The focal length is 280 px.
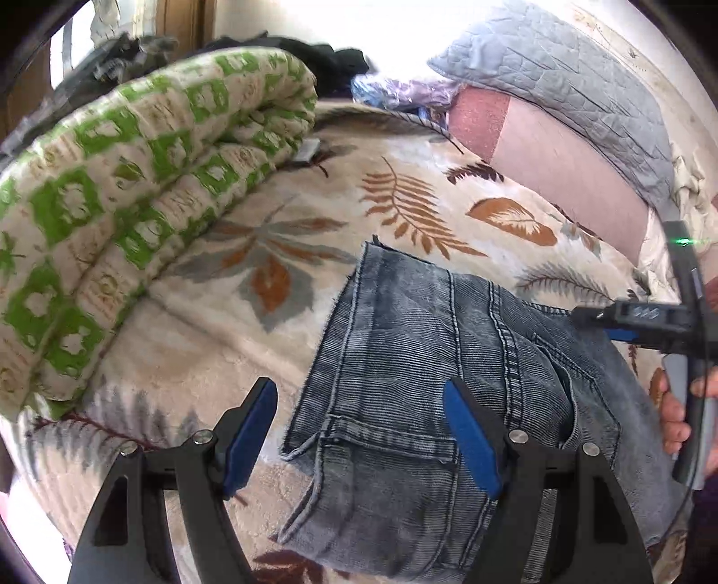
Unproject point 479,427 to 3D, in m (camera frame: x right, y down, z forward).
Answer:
(0.037, 0.036, 0.073)

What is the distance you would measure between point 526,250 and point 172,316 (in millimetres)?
383

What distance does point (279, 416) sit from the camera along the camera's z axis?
0.144 m

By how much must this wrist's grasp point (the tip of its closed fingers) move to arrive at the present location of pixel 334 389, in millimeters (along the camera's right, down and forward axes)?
(-12, 6, 4)

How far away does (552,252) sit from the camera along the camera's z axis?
31.7 cm

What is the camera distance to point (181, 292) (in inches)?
6.94

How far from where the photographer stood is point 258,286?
0.635 ft

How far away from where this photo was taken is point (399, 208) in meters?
0.291

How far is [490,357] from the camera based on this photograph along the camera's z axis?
0.492ft

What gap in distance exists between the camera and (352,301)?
0.185 m

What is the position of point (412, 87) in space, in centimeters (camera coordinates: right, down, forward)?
(10.7, -43.8, 40.4)

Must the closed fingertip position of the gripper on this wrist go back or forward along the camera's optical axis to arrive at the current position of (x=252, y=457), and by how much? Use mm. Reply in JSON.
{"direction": "back", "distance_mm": 59}

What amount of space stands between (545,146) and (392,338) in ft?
1.706

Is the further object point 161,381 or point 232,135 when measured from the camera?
point 232,135

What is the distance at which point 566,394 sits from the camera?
138 mm

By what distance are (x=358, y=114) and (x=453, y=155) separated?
0.584ft

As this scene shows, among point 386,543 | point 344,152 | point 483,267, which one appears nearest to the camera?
point 386,543

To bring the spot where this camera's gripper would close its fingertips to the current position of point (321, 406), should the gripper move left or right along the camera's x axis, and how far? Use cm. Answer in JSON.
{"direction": "left", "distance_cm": 1.9}

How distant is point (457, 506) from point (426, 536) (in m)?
0.022

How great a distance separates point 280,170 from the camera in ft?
0.970

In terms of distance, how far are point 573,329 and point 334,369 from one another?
237 millimetres

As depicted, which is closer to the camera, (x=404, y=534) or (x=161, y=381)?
(x=404, y=534)

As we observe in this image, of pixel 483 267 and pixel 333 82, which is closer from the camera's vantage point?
pixel 483 267

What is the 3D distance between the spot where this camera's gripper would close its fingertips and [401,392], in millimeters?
24

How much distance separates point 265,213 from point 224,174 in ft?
0.193

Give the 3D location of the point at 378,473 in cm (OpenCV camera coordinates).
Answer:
(0.9, 7.0, 10.3)

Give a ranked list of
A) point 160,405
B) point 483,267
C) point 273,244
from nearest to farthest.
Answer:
point 160,405 < point 273,244 < point 483,267
